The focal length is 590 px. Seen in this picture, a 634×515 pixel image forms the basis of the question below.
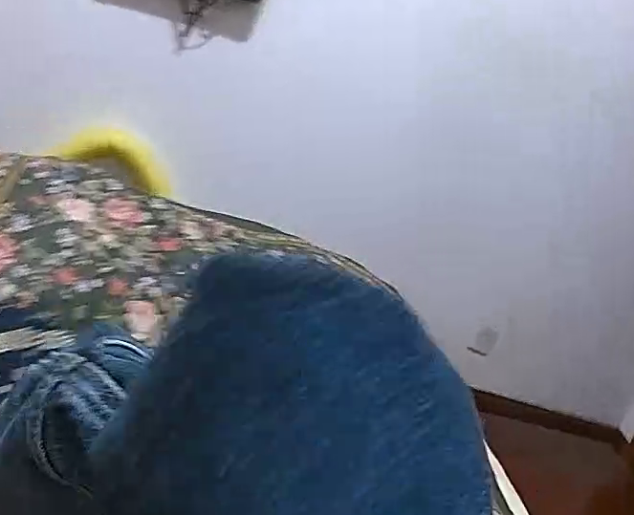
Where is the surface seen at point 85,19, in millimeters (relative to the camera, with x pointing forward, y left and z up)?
(1337, 576, 636)

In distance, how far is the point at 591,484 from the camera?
6.005 ft

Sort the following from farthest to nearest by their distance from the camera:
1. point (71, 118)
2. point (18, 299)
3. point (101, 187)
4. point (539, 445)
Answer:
1. point (539, 445)
2. point (71, 118)
3. point (101, 187)
4. point (18, 299)

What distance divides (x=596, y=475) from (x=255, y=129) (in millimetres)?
1688

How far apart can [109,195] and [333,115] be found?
0.89 meters

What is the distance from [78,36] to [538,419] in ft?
6.67

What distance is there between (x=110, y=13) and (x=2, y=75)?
0.32m

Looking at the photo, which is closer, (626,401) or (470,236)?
(470,236)

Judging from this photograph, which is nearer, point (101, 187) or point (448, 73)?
point (101, 187)

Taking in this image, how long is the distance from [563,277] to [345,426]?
1.98 m

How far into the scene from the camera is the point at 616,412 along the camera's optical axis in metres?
2.18

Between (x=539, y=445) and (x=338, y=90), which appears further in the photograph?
(x=539, y=445)

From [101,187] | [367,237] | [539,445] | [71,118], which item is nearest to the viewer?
[101,187]

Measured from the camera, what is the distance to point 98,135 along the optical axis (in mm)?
1446

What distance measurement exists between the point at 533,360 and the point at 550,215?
1.827 feet

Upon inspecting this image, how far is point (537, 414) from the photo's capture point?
208.5cm

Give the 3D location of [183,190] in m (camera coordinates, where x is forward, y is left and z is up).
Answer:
(1.560, 0.358, 0.190)

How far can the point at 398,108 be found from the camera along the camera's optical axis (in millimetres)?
1570

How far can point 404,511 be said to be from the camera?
0.06 metres

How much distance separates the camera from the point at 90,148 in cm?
145.2

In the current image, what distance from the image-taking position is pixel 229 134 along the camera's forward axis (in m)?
1.53

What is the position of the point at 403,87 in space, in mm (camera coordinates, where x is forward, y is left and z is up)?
(1549, -226, 472)

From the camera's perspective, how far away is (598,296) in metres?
1.92
